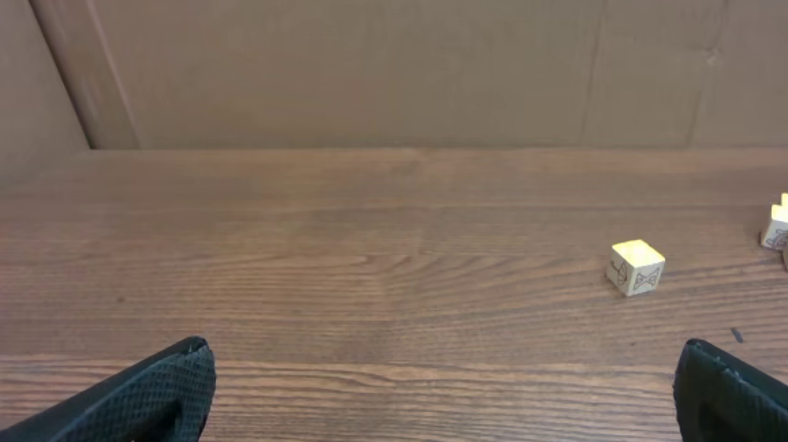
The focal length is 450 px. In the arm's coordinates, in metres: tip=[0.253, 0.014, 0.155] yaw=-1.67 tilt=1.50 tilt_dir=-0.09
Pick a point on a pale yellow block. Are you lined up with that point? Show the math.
Pale yellow block: at (787, 217)
Going straight down, the gripper lands: below the image
Error right in the image ≈ 0.306 m
Error up in the image ≈ 0.270 m
Image right, in the arm's axes = (cos(yaw), sin(yaw)) = (cos(-1.67), sin(-1.67)) = (-0.099, -0.995)
Image up, in the arm's axes = (-sin(yaw), cos(yaw)) = (0.995, -0.099)
Move = error right · image right + error up · image up = 0.306 · (-0.099, -0.995) + 0.270 · (0.995, -0.099) = (0.238, -0.331) m
Goal = tip + move = (0.253, 0.014) + (0.238, -0.331) = (0.491, -0.317) m
Distance to move = √(0.238² + (-0.331)²) = 0.408 m
Lined up (within 0.02 m)? 0.408 ≥ 0.02, so no
